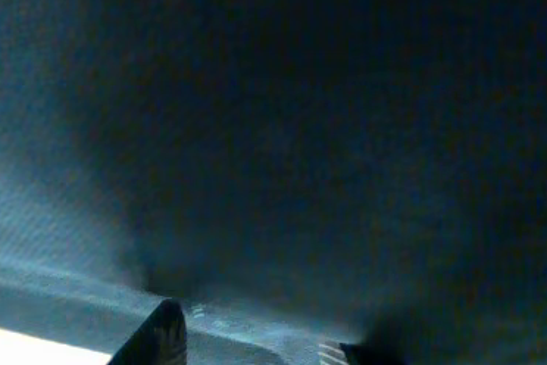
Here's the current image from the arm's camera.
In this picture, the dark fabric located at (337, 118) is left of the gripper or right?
Right.
